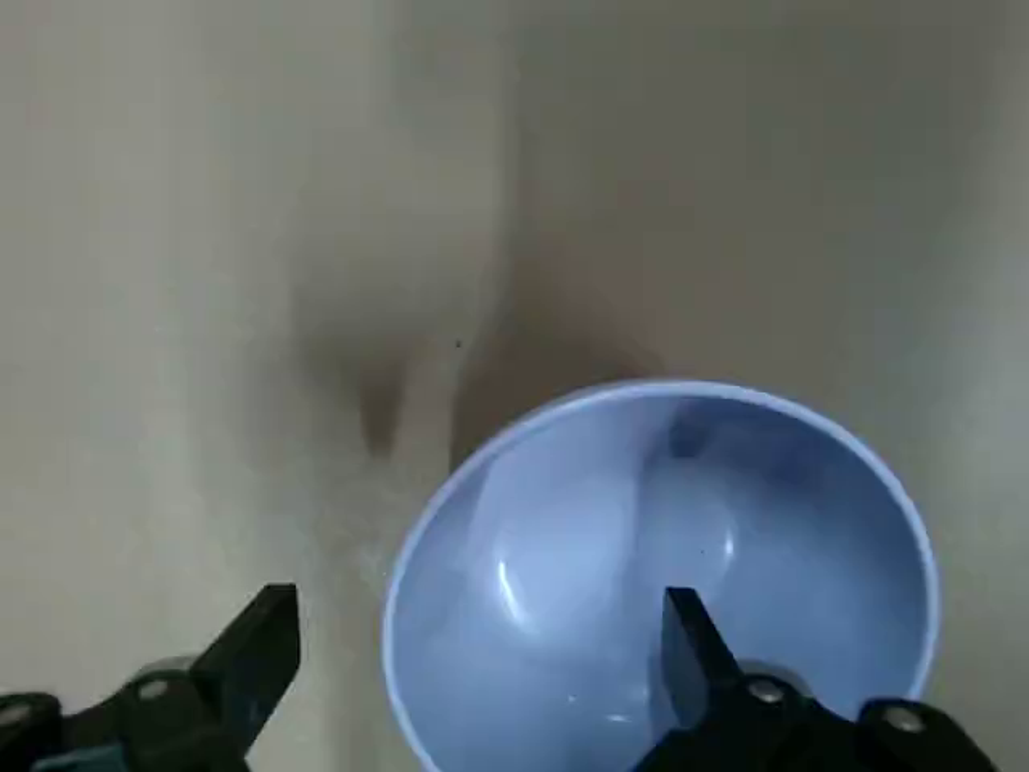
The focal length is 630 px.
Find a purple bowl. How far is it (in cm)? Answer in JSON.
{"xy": [549, 513], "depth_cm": 18.9}
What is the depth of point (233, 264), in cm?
17.7
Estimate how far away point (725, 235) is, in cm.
17.8
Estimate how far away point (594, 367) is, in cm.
18.8
